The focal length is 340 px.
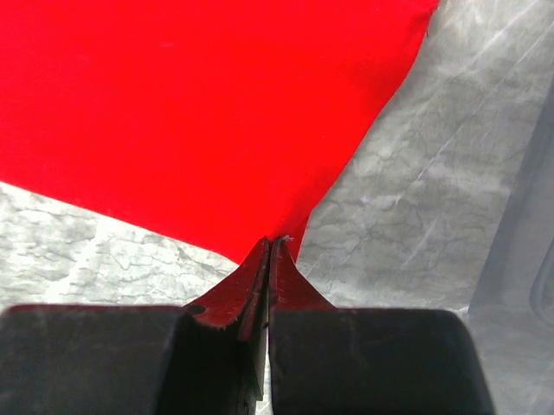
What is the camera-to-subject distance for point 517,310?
172mm

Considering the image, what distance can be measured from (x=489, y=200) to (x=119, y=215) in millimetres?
169

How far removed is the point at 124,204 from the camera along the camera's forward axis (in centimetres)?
15.8

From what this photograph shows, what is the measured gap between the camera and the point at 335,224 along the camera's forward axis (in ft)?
0.51

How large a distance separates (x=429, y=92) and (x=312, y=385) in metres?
0.13

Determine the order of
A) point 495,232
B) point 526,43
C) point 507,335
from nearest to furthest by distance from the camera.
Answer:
point 526,43
point 495,232
point 507,335

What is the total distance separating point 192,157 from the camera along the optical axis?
5.83 inches

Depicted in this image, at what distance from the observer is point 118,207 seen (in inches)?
6.24

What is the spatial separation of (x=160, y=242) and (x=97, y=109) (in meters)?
0.07

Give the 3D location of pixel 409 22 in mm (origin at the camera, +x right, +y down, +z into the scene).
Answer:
(45, -66, 121)

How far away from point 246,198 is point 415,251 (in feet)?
0.27

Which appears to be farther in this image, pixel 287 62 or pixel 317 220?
pixel 317 220

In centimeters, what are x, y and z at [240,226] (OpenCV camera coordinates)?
(-2.1, 1.0, 16.0)

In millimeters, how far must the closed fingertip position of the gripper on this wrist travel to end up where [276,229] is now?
13

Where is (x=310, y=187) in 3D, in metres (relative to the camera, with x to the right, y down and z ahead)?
(0.012, -0.008, 0.150)

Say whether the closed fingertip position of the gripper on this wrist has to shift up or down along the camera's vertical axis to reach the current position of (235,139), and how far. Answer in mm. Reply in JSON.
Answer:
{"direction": "up", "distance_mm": 46}

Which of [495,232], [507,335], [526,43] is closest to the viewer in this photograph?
[526,43]

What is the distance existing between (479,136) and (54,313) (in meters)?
0.15

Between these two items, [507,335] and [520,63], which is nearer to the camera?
[520,63]

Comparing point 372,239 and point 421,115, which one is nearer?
point 421,115

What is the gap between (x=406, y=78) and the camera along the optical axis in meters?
0.13

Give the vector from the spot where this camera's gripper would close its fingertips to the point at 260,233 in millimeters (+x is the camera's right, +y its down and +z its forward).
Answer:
(-6, -5, 12)

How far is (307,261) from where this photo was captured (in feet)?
0.54

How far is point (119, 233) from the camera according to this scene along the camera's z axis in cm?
16.4

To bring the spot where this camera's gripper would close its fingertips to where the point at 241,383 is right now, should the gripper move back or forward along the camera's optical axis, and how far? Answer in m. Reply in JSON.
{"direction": "back", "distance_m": 0.084}

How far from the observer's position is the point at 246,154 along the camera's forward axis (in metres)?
0.15

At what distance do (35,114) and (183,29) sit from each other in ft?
0.25
